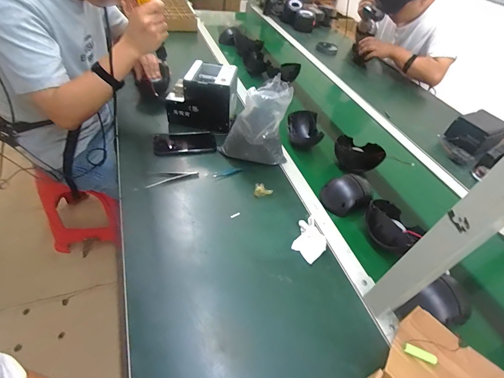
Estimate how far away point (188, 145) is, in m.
0.751
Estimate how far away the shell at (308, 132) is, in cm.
82.6
